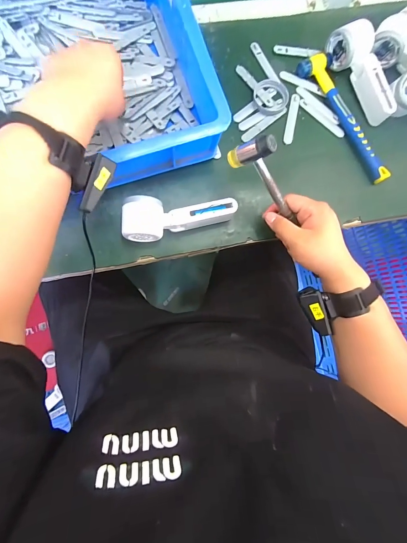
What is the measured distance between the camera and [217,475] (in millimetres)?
218

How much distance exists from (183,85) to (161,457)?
0.513m

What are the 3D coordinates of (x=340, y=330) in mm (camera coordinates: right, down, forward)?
(196, 85, 396)

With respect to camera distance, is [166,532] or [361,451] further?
[361,451]

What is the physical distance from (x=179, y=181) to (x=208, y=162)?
2.30 inches

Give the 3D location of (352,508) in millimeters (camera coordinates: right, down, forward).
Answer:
(107, 170, 199)

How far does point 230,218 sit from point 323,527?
1.193 feet

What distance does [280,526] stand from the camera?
185 mm

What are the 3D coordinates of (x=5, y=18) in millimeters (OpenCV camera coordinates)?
(-309, -395, 419)

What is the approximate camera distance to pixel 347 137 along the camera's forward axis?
0.472 metres

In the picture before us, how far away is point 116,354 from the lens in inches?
18.79

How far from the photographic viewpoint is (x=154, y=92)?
441mm

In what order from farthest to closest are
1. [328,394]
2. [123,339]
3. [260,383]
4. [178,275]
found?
1. [178,275]
2. [123,339]
3. [260,383]
4. [328,394]

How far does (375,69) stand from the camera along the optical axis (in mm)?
441

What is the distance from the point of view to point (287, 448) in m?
0.252

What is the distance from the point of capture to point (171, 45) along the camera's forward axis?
0.450 m

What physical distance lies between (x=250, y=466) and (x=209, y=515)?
54mm

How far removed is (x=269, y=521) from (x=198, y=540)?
4.9 cm

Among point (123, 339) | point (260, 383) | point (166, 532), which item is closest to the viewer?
point (166, 532)

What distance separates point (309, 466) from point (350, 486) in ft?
0.100

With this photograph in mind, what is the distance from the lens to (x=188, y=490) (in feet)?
0.671

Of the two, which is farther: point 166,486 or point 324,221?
point 324,221
